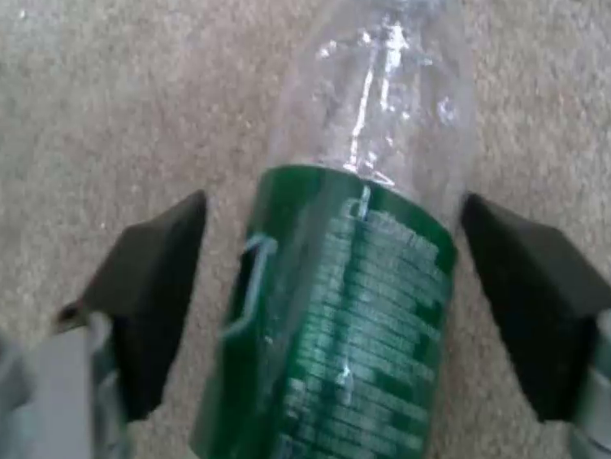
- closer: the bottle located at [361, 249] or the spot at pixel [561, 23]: The bottle located at [361, 249]
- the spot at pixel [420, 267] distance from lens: 10cm
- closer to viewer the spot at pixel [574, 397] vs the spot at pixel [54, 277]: The spot at pixel [574, 397]
